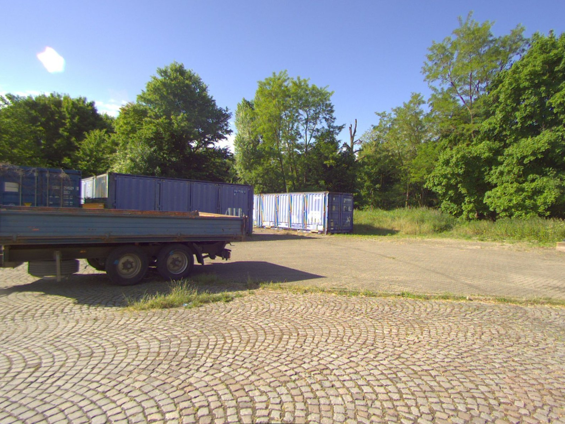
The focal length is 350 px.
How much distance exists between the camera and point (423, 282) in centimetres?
776

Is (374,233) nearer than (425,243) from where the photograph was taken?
No

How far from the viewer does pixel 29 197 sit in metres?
11.7

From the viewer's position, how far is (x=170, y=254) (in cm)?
732

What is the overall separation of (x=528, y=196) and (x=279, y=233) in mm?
18869

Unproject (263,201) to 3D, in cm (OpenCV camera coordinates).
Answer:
(-143, -76, 2676)

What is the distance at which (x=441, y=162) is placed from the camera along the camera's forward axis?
31.7 m

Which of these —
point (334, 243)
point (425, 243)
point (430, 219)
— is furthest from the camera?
point (430, 219)

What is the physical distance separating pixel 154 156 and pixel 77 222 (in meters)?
24.3

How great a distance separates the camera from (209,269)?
8.22 meters

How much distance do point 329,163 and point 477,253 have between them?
96.1 ft

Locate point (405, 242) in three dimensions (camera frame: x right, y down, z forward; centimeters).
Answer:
(560, 134, 1594)

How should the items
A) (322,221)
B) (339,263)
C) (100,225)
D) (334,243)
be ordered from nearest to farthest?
(100,225) → (339,263) → (334,243) → (322,221)

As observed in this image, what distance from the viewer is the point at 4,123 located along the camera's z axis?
31992 millimetres

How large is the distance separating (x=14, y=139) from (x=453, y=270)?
36992 mm

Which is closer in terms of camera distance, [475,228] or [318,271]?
[318,271]

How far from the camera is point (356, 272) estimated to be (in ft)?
28.0

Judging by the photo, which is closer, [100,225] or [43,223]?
[43,223]

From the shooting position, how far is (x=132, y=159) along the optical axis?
27.7 meters

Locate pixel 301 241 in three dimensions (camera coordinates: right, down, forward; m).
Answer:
(0.79, 1.23, 15.05)

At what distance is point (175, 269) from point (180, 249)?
45 cm

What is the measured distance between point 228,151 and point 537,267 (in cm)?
2558

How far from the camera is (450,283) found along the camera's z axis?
24.9ft
